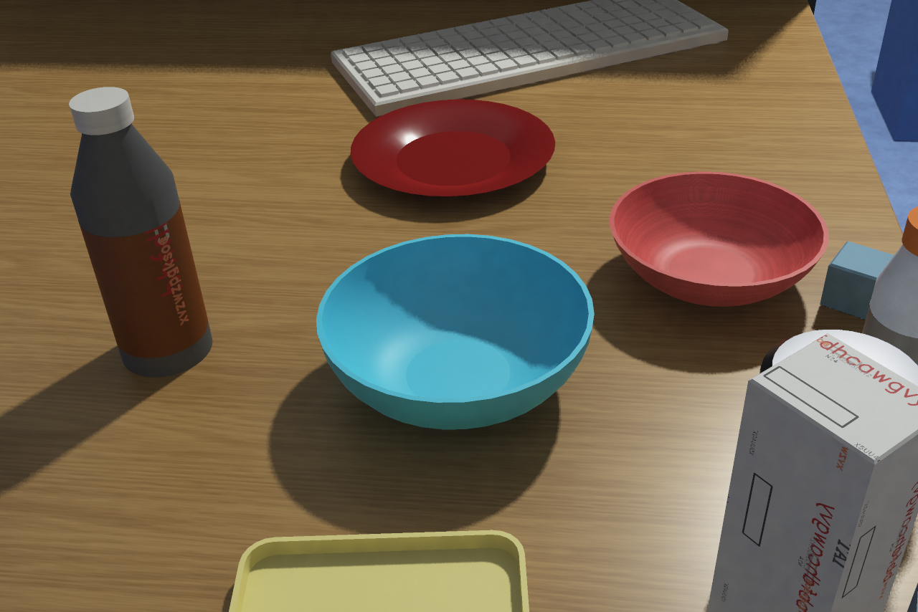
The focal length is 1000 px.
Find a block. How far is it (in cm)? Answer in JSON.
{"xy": [853, 279], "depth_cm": 60.6}
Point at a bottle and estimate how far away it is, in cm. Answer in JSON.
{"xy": [136, 239], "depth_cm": 54.2}
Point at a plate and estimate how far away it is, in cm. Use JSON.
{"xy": [452, 147], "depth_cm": 80.8}
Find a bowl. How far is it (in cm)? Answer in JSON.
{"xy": [455, 329], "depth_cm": 61.7}
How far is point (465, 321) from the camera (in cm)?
62.0
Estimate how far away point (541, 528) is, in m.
0.495
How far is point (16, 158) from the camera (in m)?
0.831
